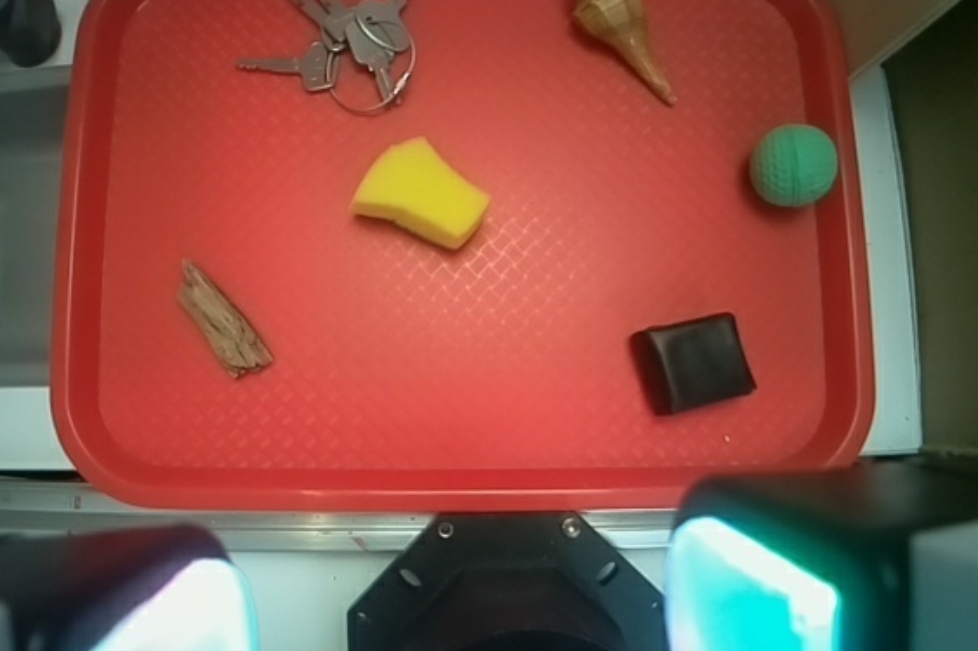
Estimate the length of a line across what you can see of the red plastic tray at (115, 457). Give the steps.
Real size ≈ 41.4 cm
Edges: (59, 223), (860, 223)
Size in pixels = 860 − 59 = 801 px
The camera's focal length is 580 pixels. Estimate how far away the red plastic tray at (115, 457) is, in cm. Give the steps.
Depth = focal length × real size / size in pixels = 580 × 41.4 / 801 = 30.0 cm
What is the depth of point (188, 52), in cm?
29.8
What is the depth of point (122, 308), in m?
0.289
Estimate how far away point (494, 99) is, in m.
0.300
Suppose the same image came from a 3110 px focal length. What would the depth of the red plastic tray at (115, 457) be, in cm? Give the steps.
Depth = focal length × real size / size in pixels = 3110 × 41.4 / 801 = 160.7 cm
